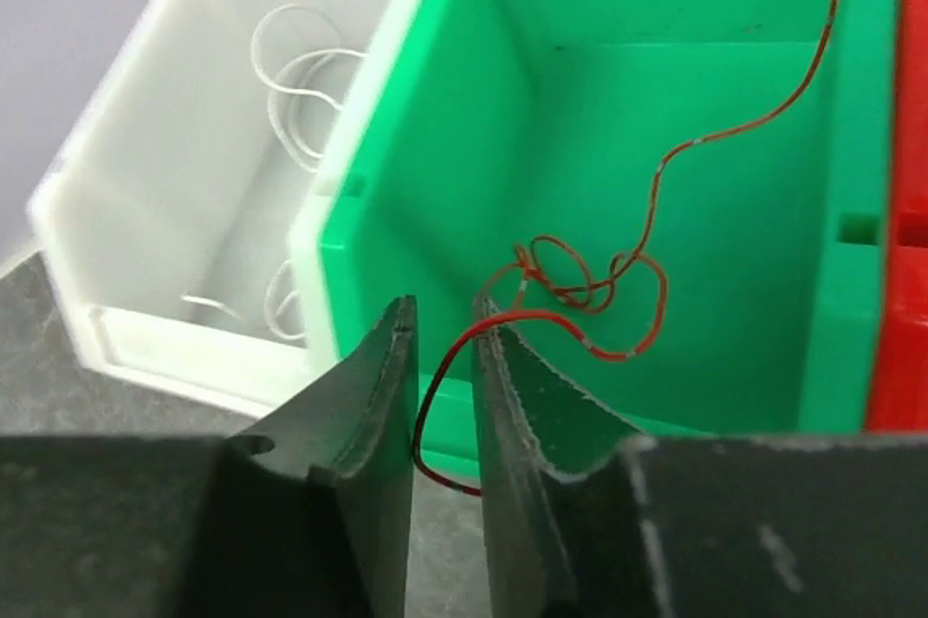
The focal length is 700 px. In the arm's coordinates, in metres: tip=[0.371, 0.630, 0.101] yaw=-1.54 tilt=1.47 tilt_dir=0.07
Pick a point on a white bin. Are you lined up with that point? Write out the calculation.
White bin: at (174, 188)
Spot straight below the gripper: (532, 422)
Error right in the picture ≈ -0.127 m
Error up in the picture ≈ 0.094 m
Picture right, in the arm's axes = (cos(yaw), sin(yaw)) = (cos(-1.54), sin(-1.54)) = (0.031, -1.000)
Picture up, in the arm's axes = (-sin(yaw), cos(yaw)) = (1.000, 0.031)
Move = error right × picture right + error up × picture up = -0.127 × (0.031, -1.000) + 0.094 × (1.000, 0.031) = (0.090, 0.130) m
Target = tip + move = (0.371, 0.630) + (0.090, 0.130) = (0.461, 0.760) m
Length of the move = √(0.090² + 0.130²) = 0.158 m
Lined up (within 0.02 m)? 0.158 ≥ 0.02, so no
